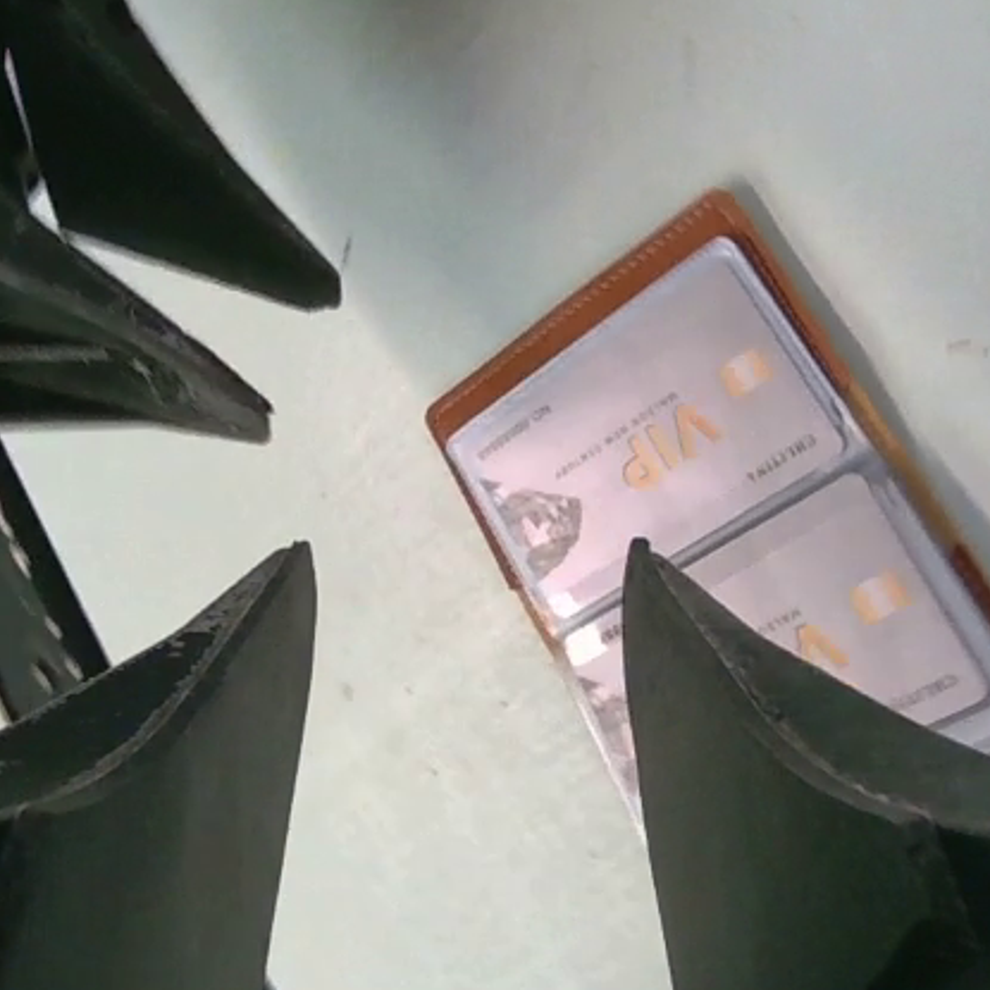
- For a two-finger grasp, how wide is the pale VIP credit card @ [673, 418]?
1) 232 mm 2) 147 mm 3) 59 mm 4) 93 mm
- 3)
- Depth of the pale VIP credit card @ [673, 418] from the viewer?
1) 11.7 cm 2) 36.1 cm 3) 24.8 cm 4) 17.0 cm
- 3)
